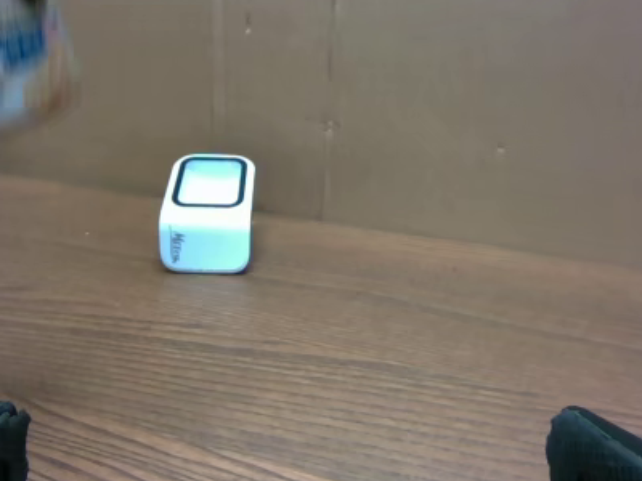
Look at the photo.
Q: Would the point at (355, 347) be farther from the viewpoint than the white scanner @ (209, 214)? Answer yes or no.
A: No
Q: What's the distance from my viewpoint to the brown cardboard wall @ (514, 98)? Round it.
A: 55 centimetres
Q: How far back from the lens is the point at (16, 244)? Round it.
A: 56 centimetres
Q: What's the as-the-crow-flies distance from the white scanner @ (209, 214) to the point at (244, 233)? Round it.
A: 4 centimetres
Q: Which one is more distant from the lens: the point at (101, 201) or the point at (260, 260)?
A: The point at (101, 201)
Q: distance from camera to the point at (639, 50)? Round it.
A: 50 centimetres
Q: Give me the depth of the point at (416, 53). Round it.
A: 56 centimetres
